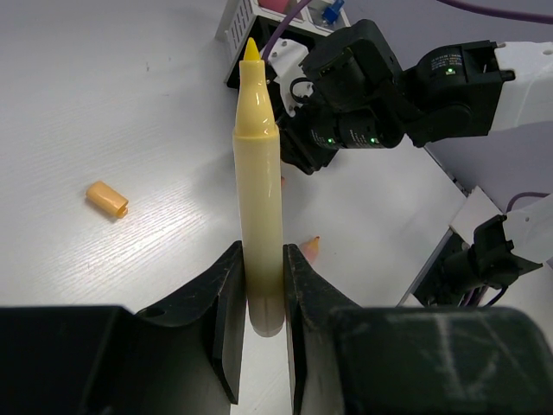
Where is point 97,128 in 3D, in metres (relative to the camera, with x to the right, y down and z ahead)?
(-0.222, -0.103, 0.410)

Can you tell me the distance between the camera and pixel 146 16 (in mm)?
533

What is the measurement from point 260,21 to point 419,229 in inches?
16.99

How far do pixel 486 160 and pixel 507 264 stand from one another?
1.163 feet

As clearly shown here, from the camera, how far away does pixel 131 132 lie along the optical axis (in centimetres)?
42.9

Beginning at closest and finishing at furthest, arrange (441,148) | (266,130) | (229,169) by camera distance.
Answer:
1. (266,130)
2. (229,169)
3. (441,148)

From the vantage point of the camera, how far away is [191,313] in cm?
7.3

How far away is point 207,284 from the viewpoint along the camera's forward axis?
96 mm

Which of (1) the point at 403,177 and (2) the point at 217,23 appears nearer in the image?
(2) the point at 217,23

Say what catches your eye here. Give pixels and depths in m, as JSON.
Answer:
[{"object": "yellow pen", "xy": [259, 199], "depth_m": 0.106}]

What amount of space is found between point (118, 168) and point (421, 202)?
528 mm

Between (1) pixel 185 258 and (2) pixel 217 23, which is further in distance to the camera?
(2) pixel 217 23

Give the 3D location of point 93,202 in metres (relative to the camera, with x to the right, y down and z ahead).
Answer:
(-0.203, -0.011, 0.369)

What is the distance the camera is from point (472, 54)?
0.954 feet

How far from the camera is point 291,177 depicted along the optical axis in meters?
0.522

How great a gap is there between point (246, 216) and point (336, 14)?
566mm

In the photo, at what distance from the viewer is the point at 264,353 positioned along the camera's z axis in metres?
0.381

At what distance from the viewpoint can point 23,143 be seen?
36.2cm
